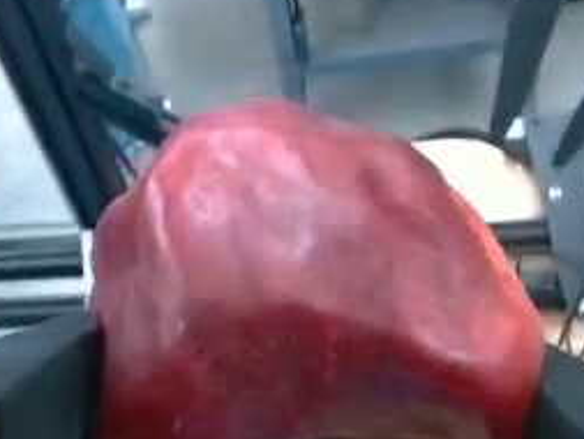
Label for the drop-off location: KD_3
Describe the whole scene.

A large, shiny, reddish-pink object with an uneven surface fills much of the view, with dark gripper parts at the lower left and right edges. Behind it is a blurry background with grey surfaces, dark bars and a pale rounded shape on the right.

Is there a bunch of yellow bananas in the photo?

No

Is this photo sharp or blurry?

Blurry

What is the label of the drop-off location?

KD_3

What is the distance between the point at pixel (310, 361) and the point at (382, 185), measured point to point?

22 millimetres

